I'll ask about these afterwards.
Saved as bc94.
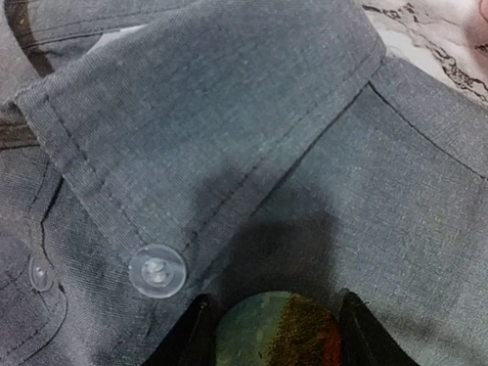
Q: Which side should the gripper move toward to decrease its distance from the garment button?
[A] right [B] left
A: B
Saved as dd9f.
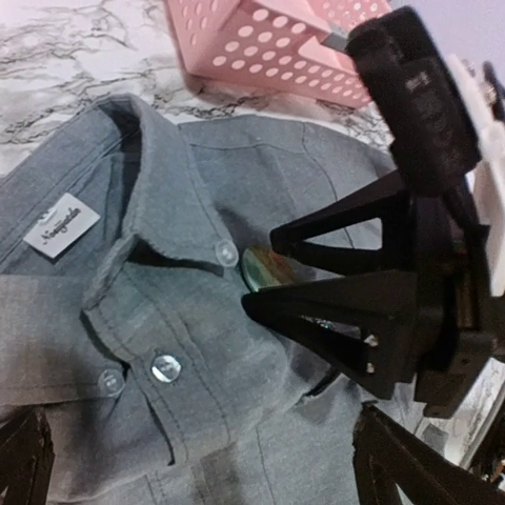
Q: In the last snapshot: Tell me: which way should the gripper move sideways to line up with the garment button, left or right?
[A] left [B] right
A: A
